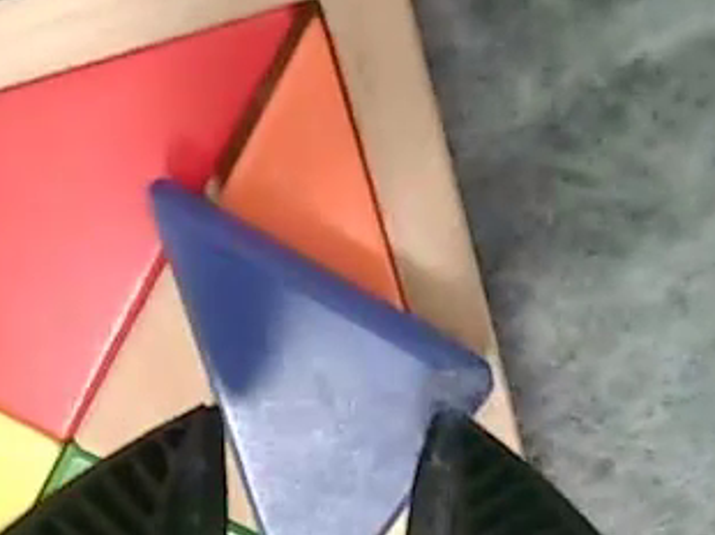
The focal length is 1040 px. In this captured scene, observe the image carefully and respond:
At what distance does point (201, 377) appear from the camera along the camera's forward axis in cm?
14.5

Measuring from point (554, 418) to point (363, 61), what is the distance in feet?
0.199

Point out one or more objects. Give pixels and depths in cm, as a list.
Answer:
- blue-purple triangle (307, 358): 13.3 cm
- orange triangle (317, 185): 13.4 cm

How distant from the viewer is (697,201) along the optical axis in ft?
0.464

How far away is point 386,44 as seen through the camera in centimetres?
12.7

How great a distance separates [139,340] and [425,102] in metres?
0.051

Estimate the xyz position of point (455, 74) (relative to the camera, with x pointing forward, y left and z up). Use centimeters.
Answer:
(13.8, -1.3, 2.5)

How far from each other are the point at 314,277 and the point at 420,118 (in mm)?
24

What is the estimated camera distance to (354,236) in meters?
0.136

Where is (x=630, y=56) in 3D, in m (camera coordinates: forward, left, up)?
(0.135, -0.034, 0.027)

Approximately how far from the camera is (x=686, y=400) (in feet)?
0.498

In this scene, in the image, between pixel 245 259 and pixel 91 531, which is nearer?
pixel 91 531

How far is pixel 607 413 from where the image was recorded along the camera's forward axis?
0.154 m

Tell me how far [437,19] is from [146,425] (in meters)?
0.069

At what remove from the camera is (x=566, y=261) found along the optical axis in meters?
0.146

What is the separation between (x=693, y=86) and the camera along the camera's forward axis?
0.136m

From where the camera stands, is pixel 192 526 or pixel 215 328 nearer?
pixel 192 526
